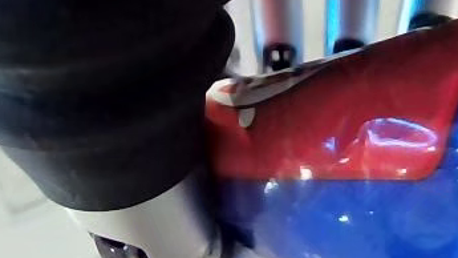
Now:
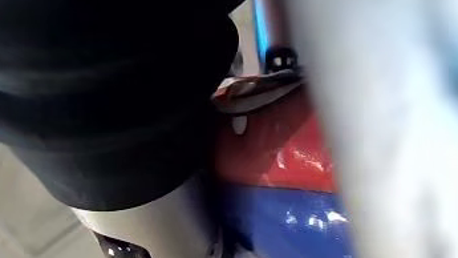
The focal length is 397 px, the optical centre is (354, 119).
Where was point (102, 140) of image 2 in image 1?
on the gripper
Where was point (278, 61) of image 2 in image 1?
on the gripper
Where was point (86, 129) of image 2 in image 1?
on the gripper
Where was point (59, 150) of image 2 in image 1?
on the gripper
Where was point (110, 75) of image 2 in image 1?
on the gripper
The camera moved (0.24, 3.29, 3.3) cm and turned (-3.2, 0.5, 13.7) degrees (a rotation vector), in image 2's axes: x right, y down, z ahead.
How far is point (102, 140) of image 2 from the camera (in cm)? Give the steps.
In image 1: it moves with the camera, so can't triangulate
Depth by eye ≈ 7.0 cm
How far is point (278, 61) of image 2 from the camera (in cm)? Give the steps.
In image 1: it moves with the camera, so can't triangulate
Depth by eye ≈ 11.9 cm
